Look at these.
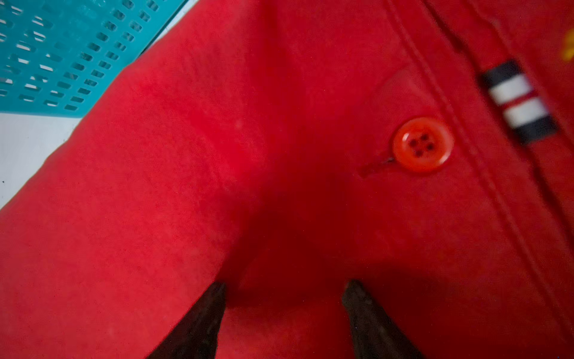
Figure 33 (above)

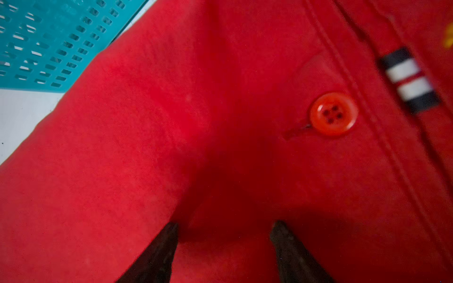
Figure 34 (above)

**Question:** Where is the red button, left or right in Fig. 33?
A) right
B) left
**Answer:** A

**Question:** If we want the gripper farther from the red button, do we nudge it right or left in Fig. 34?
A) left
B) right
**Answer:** A

